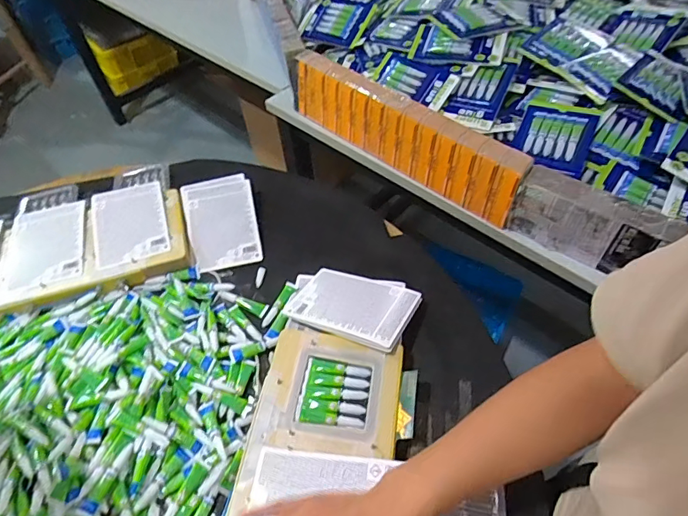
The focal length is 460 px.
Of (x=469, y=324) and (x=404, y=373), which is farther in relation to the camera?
(x=469, y=324)

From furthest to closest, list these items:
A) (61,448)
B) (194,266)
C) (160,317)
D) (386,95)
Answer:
(386,95) → (194,266) → (160,317) → (61,448)

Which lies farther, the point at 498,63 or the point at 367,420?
the point at 498,63

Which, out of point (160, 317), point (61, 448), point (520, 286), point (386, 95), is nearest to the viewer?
point (61, 448)

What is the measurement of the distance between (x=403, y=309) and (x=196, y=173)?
521 millimetres

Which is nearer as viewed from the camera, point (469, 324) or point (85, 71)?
point (469, 324)

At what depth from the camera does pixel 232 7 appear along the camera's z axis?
1384 millimetres

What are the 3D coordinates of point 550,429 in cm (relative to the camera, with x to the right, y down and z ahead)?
(17.3, 14.4, 39.3)

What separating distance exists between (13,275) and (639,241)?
918 mm

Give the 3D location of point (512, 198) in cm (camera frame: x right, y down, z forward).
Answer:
(26.0, -9.1, 71.3)

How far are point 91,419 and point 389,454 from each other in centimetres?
36.6

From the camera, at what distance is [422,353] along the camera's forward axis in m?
0.641

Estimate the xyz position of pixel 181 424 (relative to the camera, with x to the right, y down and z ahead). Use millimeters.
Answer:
(-202, 206, 577)

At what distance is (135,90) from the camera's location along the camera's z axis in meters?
2.192

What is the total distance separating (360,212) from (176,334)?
38.0 cm

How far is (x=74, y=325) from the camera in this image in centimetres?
67.3

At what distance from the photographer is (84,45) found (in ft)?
6.505

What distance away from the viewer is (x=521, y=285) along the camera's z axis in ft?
4.844

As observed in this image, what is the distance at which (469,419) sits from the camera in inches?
16.83

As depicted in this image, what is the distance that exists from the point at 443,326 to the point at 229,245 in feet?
1.207

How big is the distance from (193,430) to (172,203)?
1.304 feet

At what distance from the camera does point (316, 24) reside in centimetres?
103.5

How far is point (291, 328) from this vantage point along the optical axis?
64.7 cm
